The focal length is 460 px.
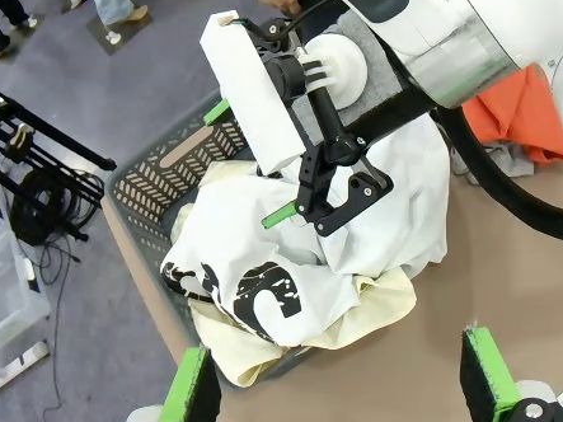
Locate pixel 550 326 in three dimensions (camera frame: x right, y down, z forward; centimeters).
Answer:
(32.0, 14.0, 47.4)

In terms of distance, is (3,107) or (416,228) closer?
(416,228)

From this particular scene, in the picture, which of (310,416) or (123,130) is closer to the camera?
(310,416)

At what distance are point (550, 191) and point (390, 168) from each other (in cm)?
26.2

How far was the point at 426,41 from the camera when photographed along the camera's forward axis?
0.674ft

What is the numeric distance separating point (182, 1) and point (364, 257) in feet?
6.804

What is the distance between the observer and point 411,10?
19.6 centimetres

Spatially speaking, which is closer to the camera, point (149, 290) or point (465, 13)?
point (465, 13)

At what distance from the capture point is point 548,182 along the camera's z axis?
530 millimetres

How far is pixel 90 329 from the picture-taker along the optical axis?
159.8cm

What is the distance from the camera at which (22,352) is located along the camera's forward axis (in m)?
1.642

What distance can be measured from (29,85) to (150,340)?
1.595 meters

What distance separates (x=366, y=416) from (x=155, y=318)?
0.302 meters

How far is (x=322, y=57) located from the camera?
0.215 meters

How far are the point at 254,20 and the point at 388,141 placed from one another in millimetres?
1671

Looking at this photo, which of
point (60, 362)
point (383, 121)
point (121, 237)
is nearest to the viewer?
point (383, 121)

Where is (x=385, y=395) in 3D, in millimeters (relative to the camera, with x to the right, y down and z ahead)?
(119, 216, 498)

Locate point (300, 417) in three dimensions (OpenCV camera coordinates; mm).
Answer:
(20, 247, 514)

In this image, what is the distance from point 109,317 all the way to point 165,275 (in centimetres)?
127.2

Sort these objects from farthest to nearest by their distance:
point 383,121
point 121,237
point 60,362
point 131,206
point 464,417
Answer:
point 60,362 > point 121,237 > point 131,206 > point 464,417 > point 383,121

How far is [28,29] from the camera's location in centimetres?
241.6

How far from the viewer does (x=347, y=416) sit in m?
0.501

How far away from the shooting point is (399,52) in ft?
0.702
